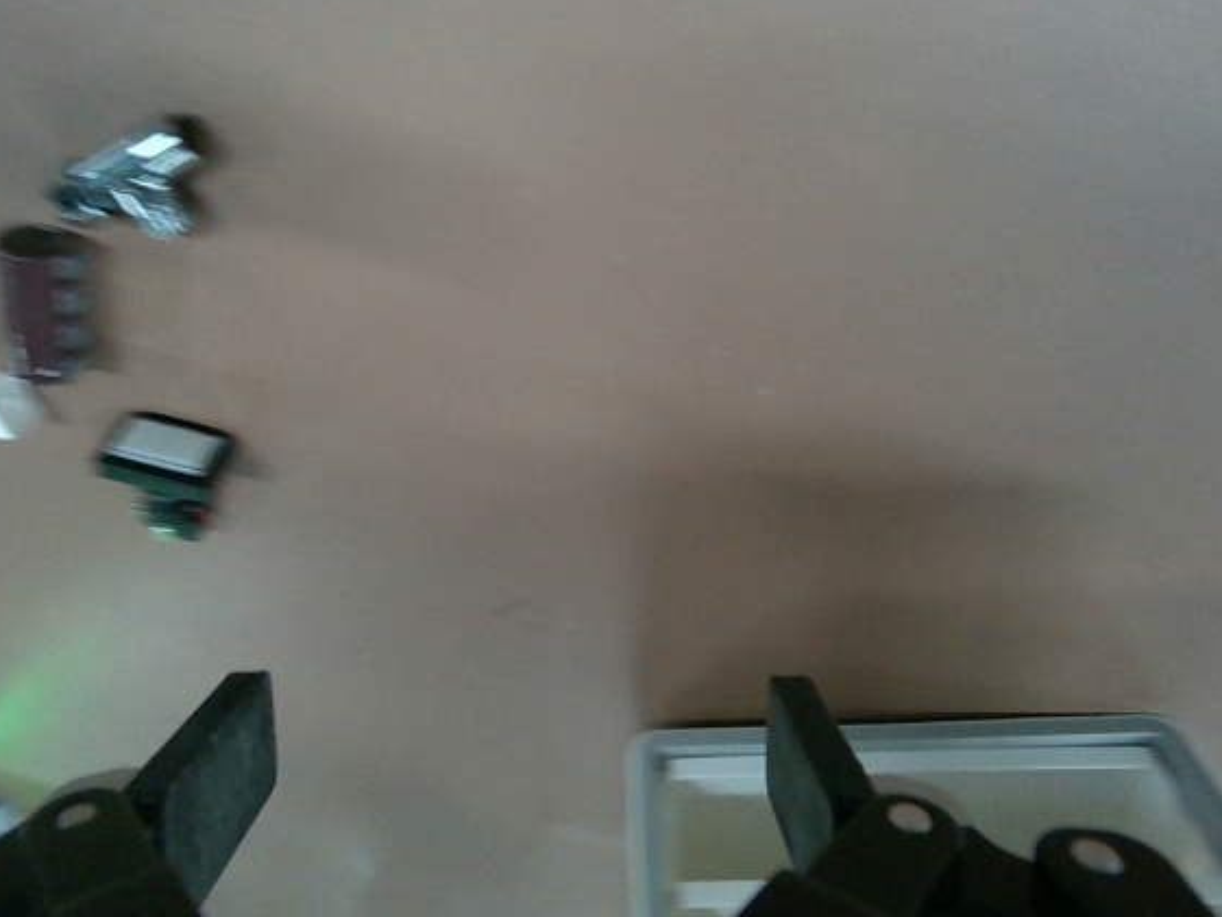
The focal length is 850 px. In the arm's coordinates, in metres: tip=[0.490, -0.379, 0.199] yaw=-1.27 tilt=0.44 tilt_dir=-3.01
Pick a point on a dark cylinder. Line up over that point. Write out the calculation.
Dark cylinder: pixel (40, 262)
Where the gripper would land: (583, 304)
Error right in the picture ~ -0.211 m
Error up in the picture ~ 0.026 m
Picture right, in the arm's axes = (cos(yaw), sin(yaw)) = (cos(-1.27), sin(-1.27)) = (0.296, -0.955)
Picture up, in the arm's axes = (-sin(yaw), cos(yaw)) = (0.955, 0.296)
Move = error right * picture right + error up * picture up = -0.211 * (0.296, -0.955) + 0.026 * (0.955, 0.296) = (-0.038, 0.209) m
New position = tip + move = (0.490, -0.379) + (-0.038, 0.209) = (0.452, -0.170) m
Distance to move = sqrt((-0.038)**2 + 0.209**2) = 0.212 m
Lined up already (within 0.02 m)? 0.212 >= 0.02, so no
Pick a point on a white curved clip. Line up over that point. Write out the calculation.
White curved clip: pixel (3, 404)
Where the gripper would land: (583, 304)
Error right in the picture ~ -0.259 m
Error up in the picture ~ -0.044 m
Picture right, in the arm's axes = (cos(yaw), sin(yaw)) = (cos(-1.27), sin(-1.27)) = (0.296, -0.955)
Picture up, in the arm's axes = (-sin(yaw), cos(yaw)) = (0.955, 0.296)
Move = error right * picture right + error up * picture up = -0.259 * (0.296, -0.955) + (-0.044) * (0.955, 0.296) = (-0.119, 0.234) m
New position = tip + move = (0.490, -0.379) + (-0.119, 0.234) = (0.371, -0.145) m
Distance to move = sqrt((-0.119)**2 + 0.234**2) = 0.263 m
Lined up already (within 0.02 m)? 0.263 >= 0.02, so no
